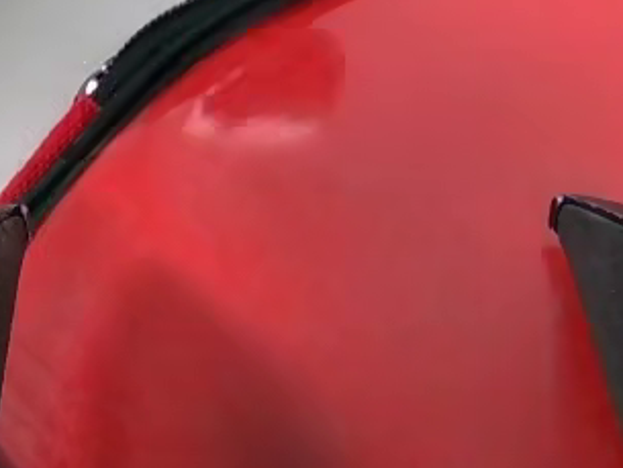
### what is distance of the spot at pixel (193, 23) to the camera
Roughly 14 cm

### what is distance of the spot at pixel (366, 225) to the camera
Roughly 12 cm

### what is distance of the spot at pixel (254, 193) to the camera
Roughly 13 cm

### what is distance of the spot at pixel (407, 289) to the camera
Roughly 12 cm

### what is distance of the spot at pixel (48, 462) to the camera
Roughly 11 cm

